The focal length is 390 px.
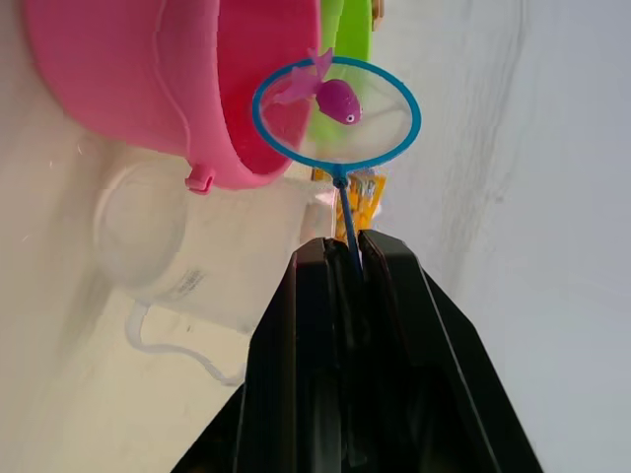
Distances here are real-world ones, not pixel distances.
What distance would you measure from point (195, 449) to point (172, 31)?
10.5 cm

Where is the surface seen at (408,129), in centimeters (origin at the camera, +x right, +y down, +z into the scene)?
(4.2, -4.6, 17.3)

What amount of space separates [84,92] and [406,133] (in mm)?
129

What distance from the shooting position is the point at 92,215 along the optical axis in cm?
18.8

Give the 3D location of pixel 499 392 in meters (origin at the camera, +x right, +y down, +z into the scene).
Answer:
(0.029, 0.025, 0.061)

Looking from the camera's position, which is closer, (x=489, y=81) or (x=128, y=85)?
(x=128, y=85)

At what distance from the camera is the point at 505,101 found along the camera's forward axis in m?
0.618

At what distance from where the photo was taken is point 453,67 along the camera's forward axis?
2.026 ft

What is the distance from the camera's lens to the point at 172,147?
13.9 centimetres

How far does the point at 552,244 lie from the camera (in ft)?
2.093

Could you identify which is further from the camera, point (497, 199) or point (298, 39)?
point (497, 199)

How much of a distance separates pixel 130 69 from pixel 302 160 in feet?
0.213

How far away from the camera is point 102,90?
0.133m

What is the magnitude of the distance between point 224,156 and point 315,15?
10.0 centimetres

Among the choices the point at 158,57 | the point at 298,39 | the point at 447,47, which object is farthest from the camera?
the point at 447,47

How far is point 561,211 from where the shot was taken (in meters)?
0.627

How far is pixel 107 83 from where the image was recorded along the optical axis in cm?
13.0

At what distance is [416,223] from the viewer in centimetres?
68.6

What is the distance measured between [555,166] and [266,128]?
2.051 feet

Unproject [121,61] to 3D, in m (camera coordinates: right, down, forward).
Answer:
(-0.061, -0.054, 0.121)

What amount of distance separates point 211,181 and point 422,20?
0.604m

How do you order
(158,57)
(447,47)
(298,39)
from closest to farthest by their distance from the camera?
1. (158,57)
2. (298,39)
3. (447,47)

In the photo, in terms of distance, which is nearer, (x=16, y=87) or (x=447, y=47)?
(x=16, y=87)
